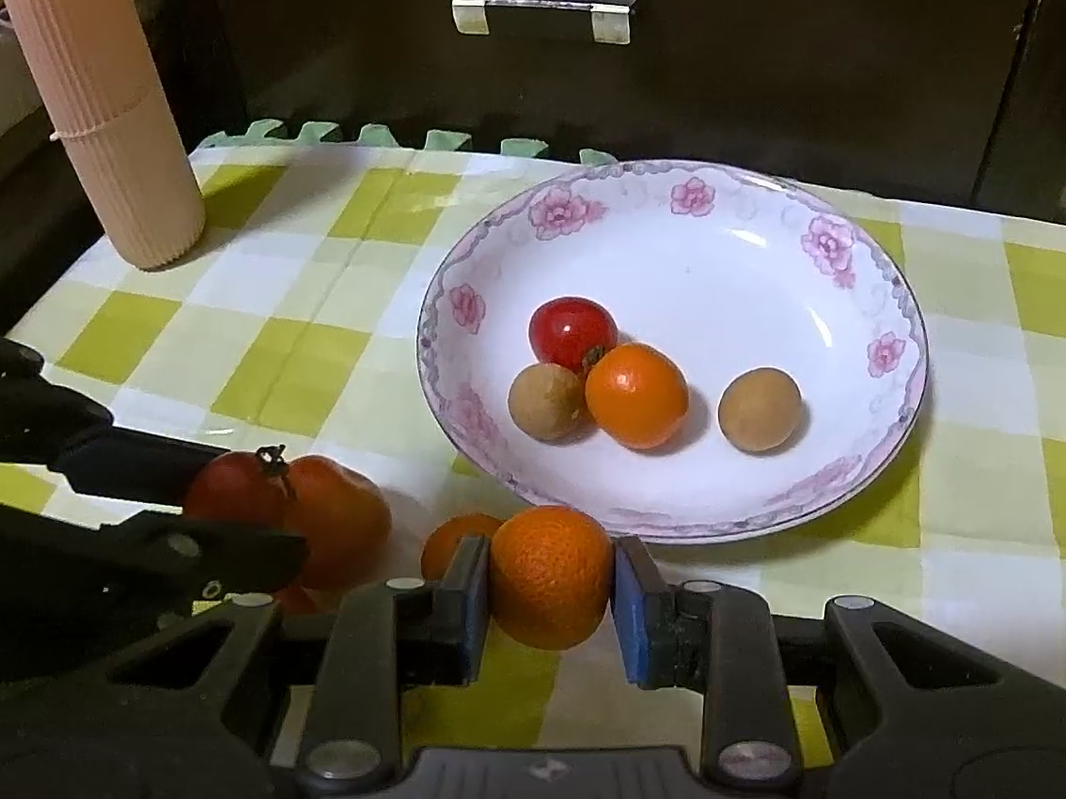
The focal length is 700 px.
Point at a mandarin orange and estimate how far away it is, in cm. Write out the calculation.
Location: (551, 572)
Opposite edges: (552, 506), (552, 650)
Size in pixels = 650 - 506 = 144 px
Real size ≈ 2.9 cm
Distance from the camera = focal length * real size / size in pixels = 700 * 2.9 / 144 = 14.1 cm
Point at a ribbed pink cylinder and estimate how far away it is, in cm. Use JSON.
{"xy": [101, 94], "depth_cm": 25.0}
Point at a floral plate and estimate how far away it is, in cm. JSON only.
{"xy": [852, 489], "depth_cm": 18.9}
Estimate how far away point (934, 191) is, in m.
0.309
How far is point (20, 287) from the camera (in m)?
0.333
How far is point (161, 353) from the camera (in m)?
0.295
